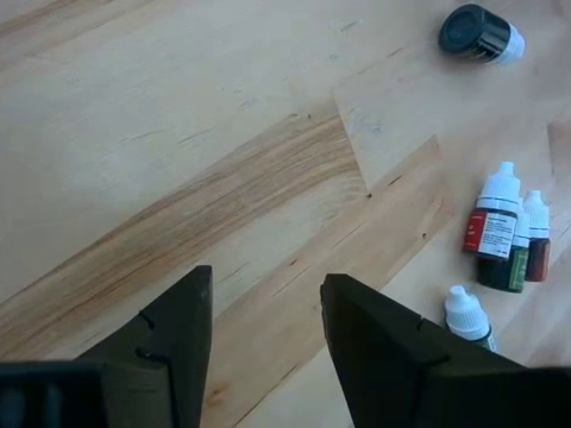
1. What's the approach distance from the fingertips to the red-labelled bottle @ column 490, row 227?
about 7.2cm
2. By how much, and which way, is the white cap @ column 466, row 320 off to the side of the gripper?
right 9.7cm
3. Gripper needs to go left or right to reach the red-labelled bottle @ column 490, row 227?
right
4. Still short of the white cap @ column 466, row 320 after the jaws advance 2.9cm straight ahead? (Y/N)
Y
